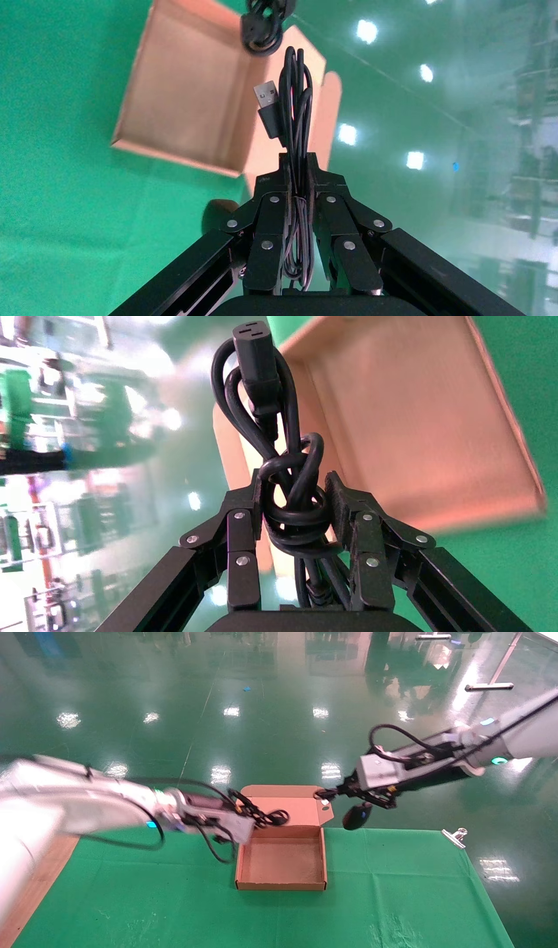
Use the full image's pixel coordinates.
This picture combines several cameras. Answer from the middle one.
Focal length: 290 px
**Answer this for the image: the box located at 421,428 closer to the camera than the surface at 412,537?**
no

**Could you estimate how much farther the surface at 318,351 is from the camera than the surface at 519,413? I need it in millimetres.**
106

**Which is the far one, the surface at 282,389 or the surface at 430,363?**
surface at 430,363

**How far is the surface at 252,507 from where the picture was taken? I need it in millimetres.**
131

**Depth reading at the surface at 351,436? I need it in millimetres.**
346

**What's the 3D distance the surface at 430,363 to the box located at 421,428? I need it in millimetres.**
64

